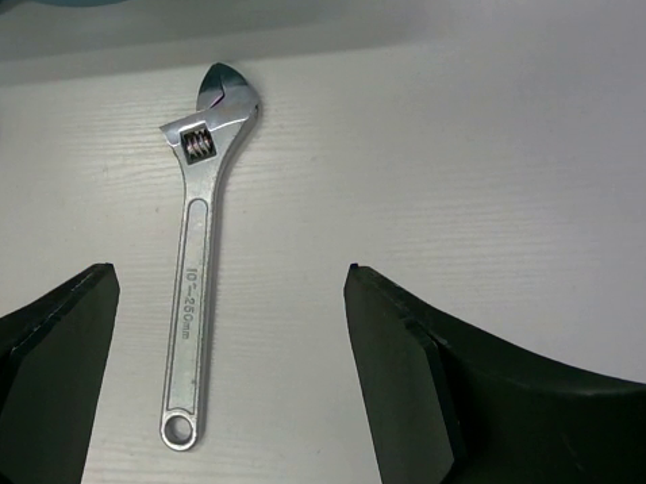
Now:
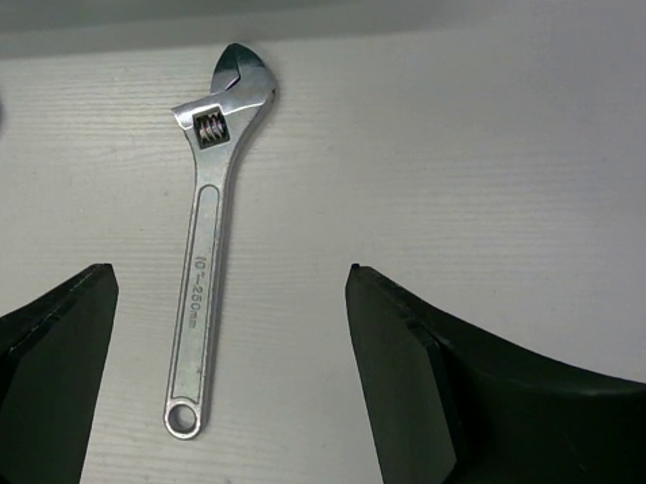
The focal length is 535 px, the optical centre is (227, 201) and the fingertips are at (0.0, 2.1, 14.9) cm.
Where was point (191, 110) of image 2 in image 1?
[178, 127]
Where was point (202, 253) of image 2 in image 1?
[193, 265]
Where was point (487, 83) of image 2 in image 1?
[460, 92]
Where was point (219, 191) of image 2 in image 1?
[207, 204]
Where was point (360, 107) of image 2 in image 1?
[340, 119]
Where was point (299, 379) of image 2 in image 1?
[292, 386]
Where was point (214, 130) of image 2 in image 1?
[201, 146]
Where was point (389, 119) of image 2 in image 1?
[369, 129]
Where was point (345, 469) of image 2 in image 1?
[341, 474]
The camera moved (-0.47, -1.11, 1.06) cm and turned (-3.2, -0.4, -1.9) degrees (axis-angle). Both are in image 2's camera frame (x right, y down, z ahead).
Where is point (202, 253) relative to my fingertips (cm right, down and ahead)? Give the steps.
Match in image 1: (193, 265)
Lens distortion: small
With the camera's turn undone = (193, 265) rotated by (3.2, 0.4, 1.9) degrees = (195, 234)
Disparity in y = 234 − 253 = -19 px
Pixels from centre = 234 − 201 = 33 px
Depth = (focal length × move down − pixels from centre × move ahead) / disparity = (535 × (-1.11) − 33 × 1.06) / (-19) = (-593.85 − 34.98) / (-19) = -628.83 / (-19) = 33.1 cm
Right of the camera = (x − centre x) × depth / focal length = (202 − 227) × 33.1 / 535 = -1.5 cm
Down from the camera = (y − centre y) × depth / focal length = (253 − 201) × 33.1 / 535 = 3.2 cm
Offset = (right, down, depth) − fingertips = (-1.5, 3.2, 33.1) − (0.0, 2.1, 14.9) = (-1.5, 1.1, 18.2) cm
Would the fingertips close on that exact spot? no
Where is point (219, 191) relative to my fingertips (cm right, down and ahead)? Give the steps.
Match in image 1: (207, 204)
Lens distortion: small
With the camera's turn undone = (207, 204) rotated by (3.2, 0.4, 1.9) degrees = (211, 174)
Disparity in y = 174 − 191 = -17 px
Pixels from centre = 174 − 201 = -27 px
Depth = (focal length × move down − pixels from centre × move ahead) / disparity = (535 × (-1.11) − (-27) × 1.06) / (-17) = (-593.85 − (-28.62)) / (-17) = -565.23 / (-17) = 33.2 cm
Right of the camera = (x − centre x) × depth / focal length = (219 − 227) × 33.2 / 535 = -0.5 cm
Down from the camera = (y − centre y) × depth / focal length = (191 − 201) × 33.2 / 535 = -0.6 cm
Offset = (right, down, depth) − fingertips = (-0.5, -0.6, 33.2) − (0.0, 2.1, 14.9) = (-0.5, -2.7, 18.3) cm
Would the fingertips close on that exact spot? no
